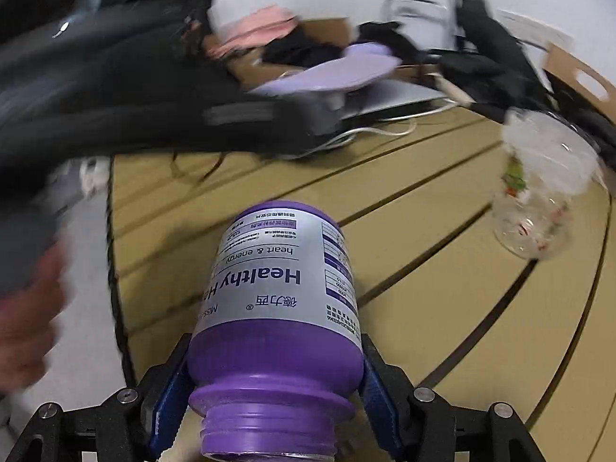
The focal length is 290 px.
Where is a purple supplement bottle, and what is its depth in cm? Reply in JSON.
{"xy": [280, 314], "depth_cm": 8.5}
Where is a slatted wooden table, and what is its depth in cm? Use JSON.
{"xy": [494, 319], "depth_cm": 12.7}
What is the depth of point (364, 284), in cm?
16.1
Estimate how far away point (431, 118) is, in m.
0.32
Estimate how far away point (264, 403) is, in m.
0.07
